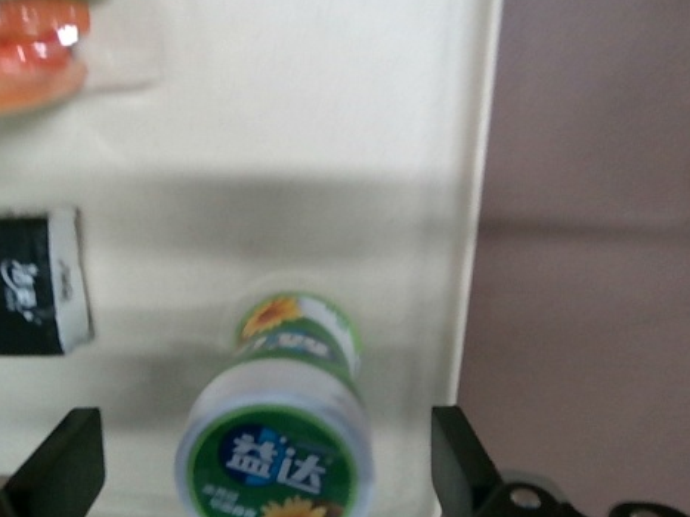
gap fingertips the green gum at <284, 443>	0.9 centimetres
